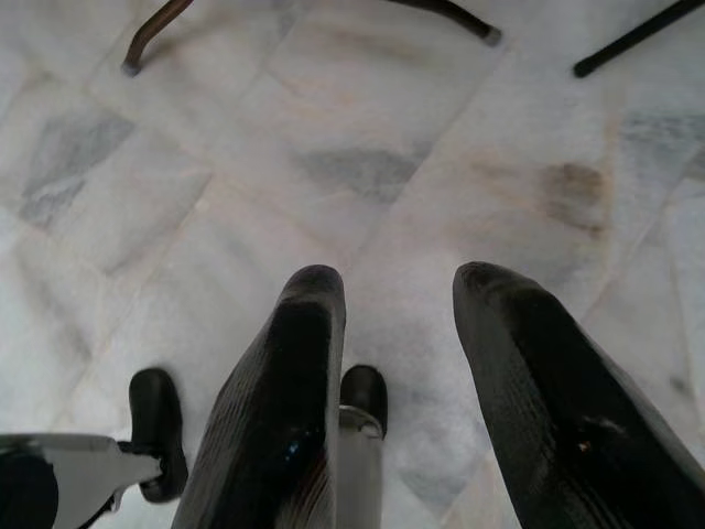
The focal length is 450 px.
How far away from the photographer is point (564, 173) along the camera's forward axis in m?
0.674

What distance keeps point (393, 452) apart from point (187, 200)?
511mm

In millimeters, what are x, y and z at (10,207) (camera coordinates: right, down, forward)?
(-612, -92, 793)

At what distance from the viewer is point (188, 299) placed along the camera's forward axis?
70.7 cm

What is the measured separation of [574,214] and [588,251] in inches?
2.33

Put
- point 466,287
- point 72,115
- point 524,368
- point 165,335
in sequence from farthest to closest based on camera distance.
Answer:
point 72,115 → point 165,335 → point 466,287 → point 524,368

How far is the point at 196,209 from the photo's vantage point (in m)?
0.735

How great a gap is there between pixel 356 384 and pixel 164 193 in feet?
1.472

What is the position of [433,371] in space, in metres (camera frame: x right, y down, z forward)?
(0.115, 0.162, 0.639)

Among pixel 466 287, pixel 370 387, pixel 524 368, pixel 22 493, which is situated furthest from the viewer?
pixel 370 387

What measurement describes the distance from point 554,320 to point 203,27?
92.1 centimetres

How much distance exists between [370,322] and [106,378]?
0.431 meters

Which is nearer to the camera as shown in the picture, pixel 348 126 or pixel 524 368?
pixel 524 368

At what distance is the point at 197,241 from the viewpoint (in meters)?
0.723

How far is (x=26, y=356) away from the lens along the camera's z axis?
734mm

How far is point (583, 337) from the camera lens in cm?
6.7

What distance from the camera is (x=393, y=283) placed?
0.671 metres

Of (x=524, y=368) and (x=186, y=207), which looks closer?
(x=524, y=368)

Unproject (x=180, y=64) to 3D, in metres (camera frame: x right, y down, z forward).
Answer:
(-0.314, -0.354, 0.807)

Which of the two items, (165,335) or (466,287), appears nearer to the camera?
(466,287)

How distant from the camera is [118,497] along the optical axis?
47.5 centimetres

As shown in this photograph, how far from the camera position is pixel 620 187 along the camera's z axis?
663 mm

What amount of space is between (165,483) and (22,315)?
39.0 cm
